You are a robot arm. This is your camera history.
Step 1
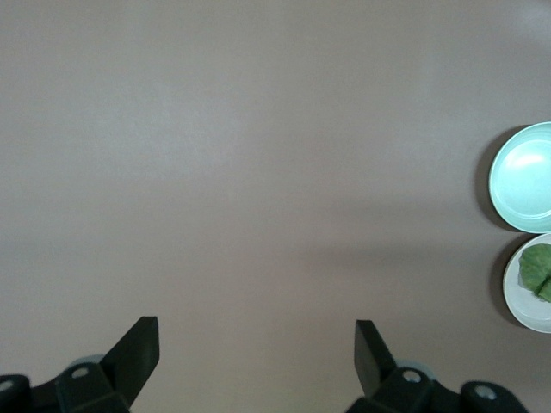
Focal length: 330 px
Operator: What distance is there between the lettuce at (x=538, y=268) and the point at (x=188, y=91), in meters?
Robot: Approx. 0.716 m.
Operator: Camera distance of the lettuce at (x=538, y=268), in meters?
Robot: Approx. 0.613 m.
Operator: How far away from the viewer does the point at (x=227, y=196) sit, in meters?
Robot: Approx. 0.614 m.
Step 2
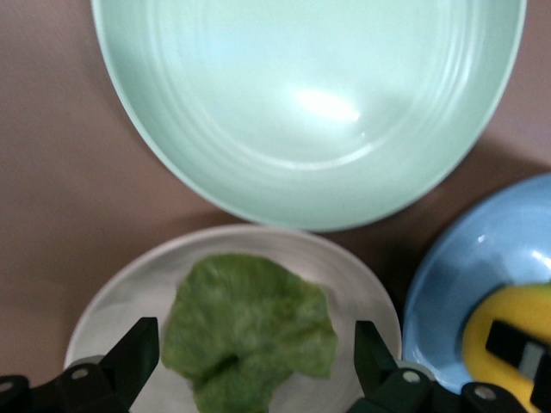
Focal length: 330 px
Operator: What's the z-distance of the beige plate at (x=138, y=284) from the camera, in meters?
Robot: Approx. 0.184 m.
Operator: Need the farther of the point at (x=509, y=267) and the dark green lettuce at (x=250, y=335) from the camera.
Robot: The point at (x=509, y=267).
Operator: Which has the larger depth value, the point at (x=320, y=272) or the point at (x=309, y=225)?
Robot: The point at (x=320, y=272).
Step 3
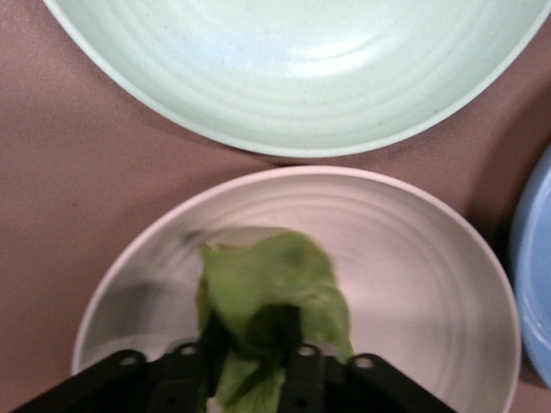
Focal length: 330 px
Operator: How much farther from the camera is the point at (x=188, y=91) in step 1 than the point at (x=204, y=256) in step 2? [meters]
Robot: 0.402 m.
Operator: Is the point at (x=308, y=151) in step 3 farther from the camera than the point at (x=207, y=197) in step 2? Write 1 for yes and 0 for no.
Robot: 0
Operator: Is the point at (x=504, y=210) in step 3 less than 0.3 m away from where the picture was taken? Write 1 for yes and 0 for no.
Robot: 1
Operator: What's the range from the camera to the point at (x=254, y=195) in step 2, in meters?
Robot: Approx. 0.172 m.
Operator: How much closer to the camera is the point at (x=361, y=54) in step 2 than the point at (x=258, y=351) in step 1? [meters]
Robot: 0.479 m.
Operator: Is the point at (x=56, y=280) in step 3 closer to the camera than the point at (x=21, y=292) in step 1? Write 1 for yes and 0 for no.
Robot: 1
